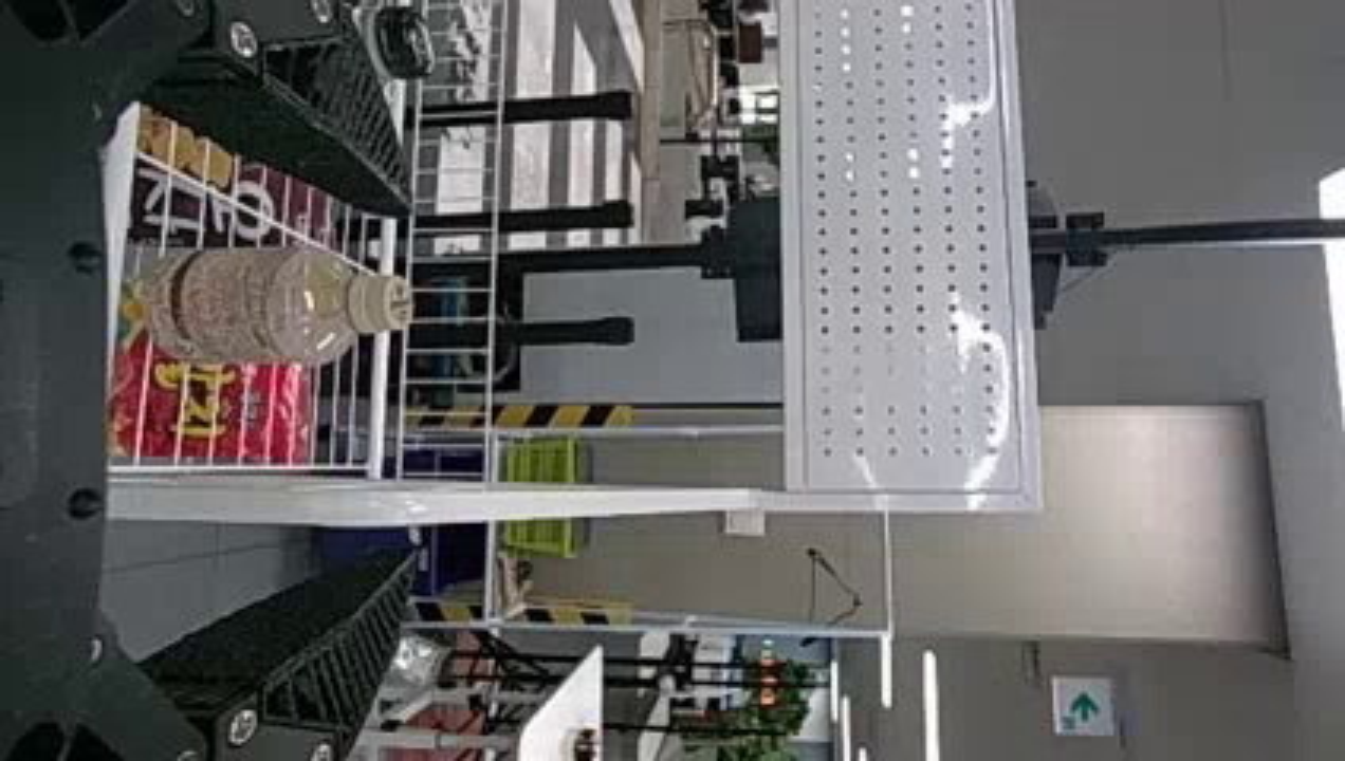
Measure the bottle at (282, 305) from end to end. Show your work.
True size ≈ 13.5 cm
Opposite edges: (147, 305), (410, 305)
Apparent size = 410 − 147 = 263 px
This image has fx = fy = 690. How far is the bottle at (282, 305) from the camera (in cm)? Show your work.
Depth = focal length × true size ÷ apparent size = 690 × 13.5 ÷ 263 = 35.4 cm
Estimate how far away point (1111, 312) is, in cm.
254.2
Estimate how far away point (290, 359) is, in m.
0.37
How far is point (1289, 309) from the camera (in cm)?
190.2
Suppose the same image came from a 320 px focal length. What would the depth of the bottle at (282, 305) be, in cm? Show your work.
Depth = focal length × true size ÷ apparent size = 320 × 13.5 ÷ 263 = 16.4 cm
